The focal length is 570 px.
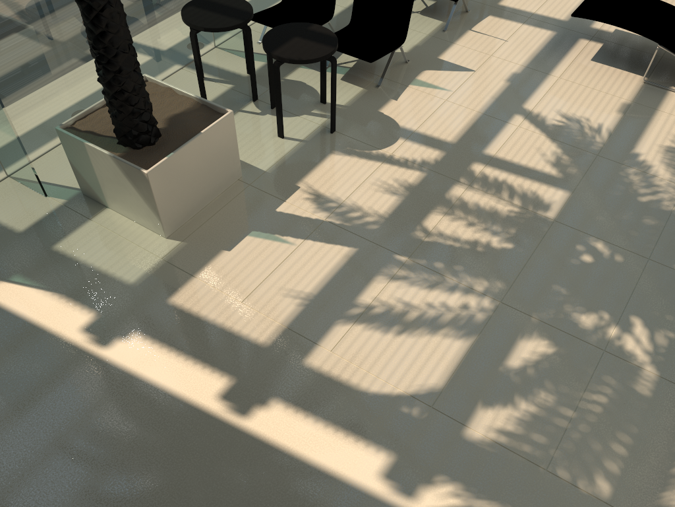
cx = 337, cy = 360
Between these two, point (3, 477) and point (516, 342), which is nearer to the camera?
point (3, 477)

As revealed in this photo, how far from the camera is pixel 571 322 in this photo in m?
4.34

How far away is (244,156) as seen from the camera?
5424 mm

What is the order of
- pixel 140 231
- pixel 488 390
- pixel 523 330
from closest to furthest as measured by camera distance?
pixel 488 390 < pixel 523 330 < pixel 140 231

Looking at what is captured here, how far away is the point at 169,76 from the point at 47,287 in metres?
3.10

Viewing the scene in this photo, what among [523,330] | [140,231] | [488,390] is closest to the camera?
[488,390]

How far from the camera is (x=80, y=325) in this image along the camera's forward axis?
13.9 ft

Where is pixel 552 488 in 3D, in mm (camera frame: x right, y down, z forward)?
(1330, 794, 3563)

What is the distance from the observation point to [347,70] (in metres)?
6.36

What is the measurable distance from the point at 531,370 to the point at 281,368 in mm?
1768

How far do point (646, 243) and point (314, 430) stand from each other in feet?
10.8

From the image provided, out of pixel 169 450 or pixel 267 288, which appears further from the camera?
pixel 267 288

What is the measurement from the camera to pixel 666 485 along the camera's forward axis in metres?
3.59

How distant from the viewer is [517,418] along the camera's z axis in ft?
12.6

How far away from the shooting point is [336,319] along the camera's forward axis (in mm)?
4305

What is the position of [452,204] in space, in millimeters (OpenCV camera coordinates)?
(1018, -1375, 5087)

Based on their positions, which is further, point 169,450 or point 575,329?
point 575,329

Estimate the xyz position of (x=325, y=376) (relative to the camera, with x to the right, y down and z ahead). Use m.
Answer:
(-0.08, 0.11, 4.01)

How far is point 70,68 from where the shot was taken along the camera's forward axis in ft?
17.1

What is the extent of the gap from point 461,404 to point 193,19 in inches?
171

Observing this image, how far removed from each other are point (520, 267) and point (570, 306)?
1.70 ft

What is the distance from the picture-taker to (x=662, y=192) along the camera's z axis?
5245 mm

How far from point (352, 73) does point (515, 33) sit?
221 centimetres
